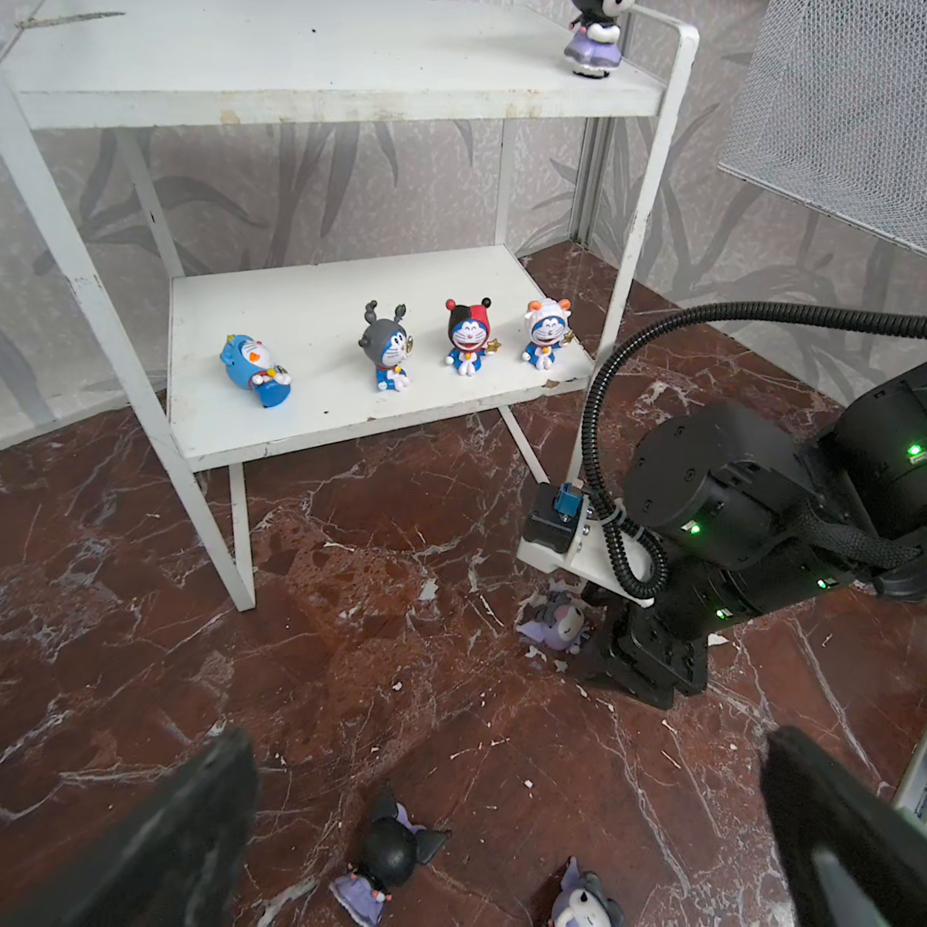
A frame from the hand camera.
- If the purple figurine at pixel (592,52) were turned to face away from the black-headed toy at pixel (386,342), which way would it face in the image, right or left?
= right
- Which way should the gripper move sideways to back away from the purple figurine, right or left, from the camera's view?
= left
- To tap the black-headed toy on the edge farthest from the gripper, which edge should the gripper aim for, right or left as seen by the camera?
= left
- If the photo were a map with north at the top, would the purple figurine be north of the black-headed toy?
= yes
